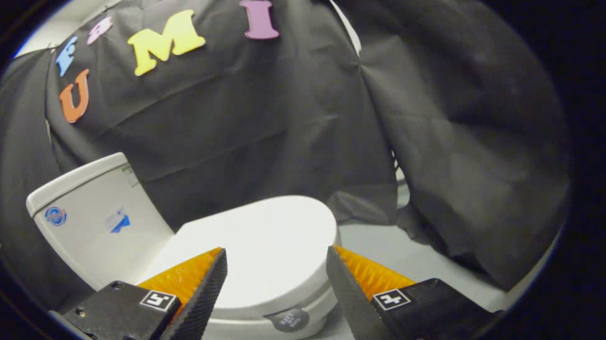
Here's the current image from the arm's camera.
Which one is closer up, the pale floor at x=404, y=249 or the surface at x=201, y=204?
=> the pale floor at x=404, y=249
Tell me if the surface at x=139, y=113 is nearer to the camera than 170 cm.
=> yes
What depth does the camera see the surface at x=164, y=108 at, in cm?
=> approx. 76.2 cm
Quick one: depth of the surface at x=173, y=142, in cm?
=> approx. 84.2 cm
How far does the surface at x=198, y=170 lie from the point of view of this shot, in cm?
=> approx. 92.7 cm
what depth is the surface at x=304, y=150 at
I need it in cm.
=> approx. 98.2 cm
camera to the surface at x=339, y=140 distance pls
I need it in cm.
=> approx. 96.7 cm
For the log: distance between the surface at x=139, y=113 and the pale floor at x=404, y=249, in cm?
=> approx. 144.9 cm
